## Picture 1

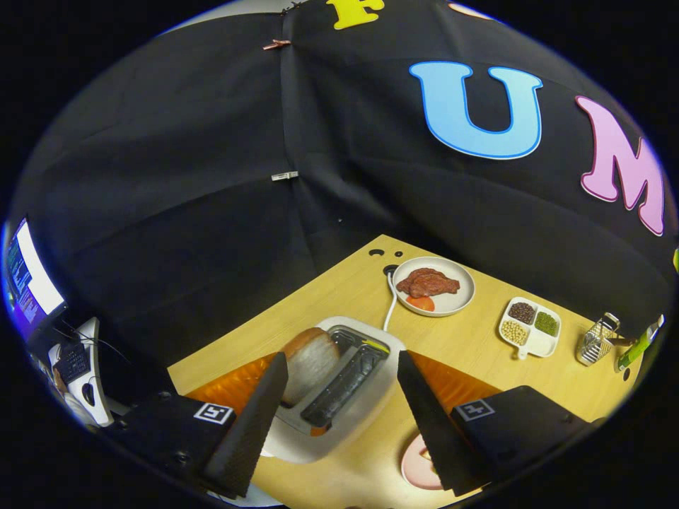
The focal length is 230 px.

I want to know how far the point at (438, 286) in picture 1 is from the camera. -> 0.514 m
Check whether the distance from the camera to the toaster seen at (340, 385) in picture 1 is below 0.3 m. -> yep
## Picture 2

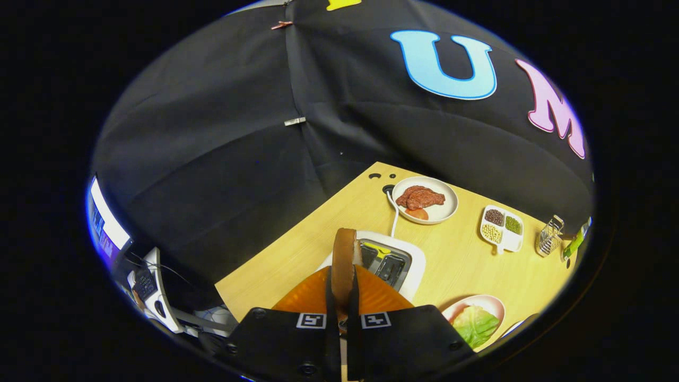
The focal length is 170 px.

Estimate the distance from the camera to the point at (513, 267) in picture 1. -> 0.519 m
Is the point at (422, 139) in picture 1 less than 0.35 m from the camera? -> nope
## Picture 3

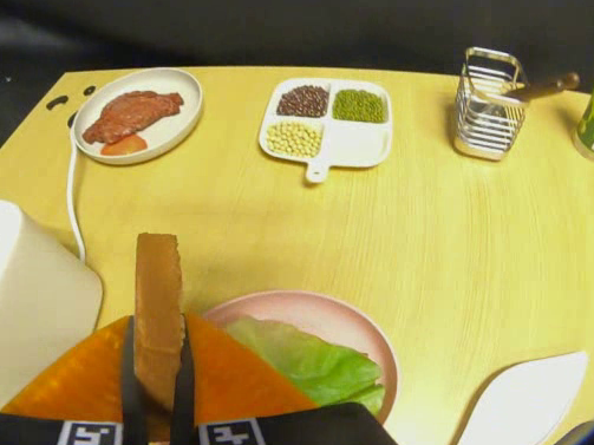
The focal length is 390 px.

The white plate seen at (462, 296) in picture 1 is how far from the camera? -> 0.492 m
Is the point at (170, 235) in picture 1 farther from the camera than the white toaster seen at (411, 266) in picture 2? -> yep
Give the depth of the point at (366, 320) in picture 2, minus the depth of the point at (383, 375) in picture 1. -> -0.144 m
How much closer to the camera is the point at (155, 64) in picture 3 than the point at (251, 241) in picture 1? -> 0.203 m
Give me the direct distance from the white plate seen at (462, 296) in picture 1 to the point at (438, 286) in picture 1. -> 0.070 m
